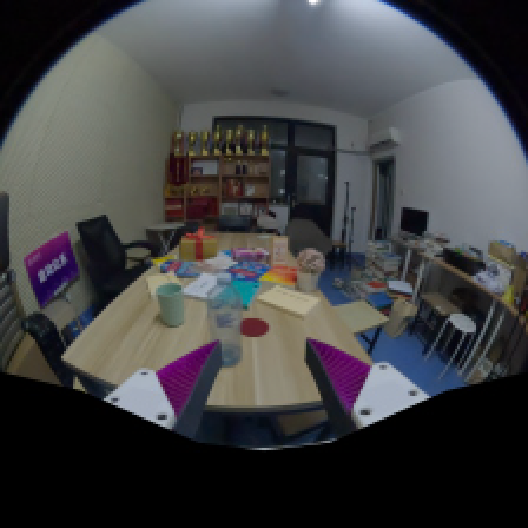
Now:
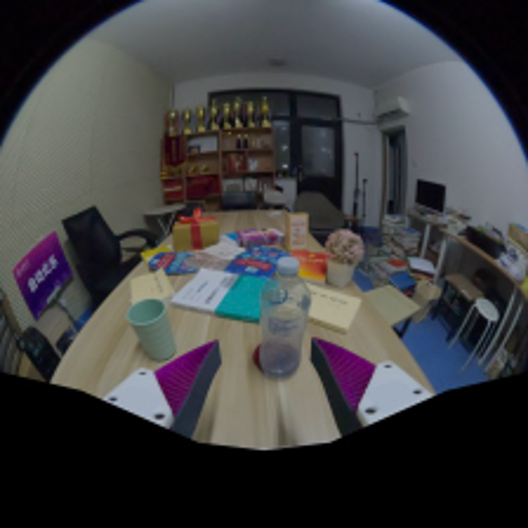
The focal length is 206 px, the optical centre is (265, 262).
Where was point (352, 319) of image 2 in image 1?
[309, 310]
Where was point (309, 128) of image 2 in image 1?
[305, 157]
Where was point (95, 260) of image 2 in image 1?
[103, 263]
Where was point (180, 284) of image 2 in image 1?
[186, 282]
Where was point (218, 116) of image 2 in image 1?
[220, 142]
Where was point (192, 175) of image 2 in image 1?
[193, 196]
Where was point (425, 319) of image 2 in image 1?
[402, 335]
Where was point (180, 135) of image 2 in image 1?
[184, 156]
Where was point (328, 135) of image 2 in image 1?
[322, 164]
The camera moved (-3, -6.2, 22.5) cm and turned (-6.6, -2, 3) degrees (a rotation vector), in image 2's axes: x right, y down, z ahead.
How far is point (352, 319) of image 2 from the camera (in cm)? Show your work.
Match in image 1: (309, 310)
Lens distortion: too large to triangulate
Depth by eye ≈ 45.0 cm
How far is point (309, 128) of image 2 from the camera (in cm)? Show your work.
Match in image 1: (305, 157)
Lens distortion: too large to triangulate
Depth by eye ≈ 292.0 cm
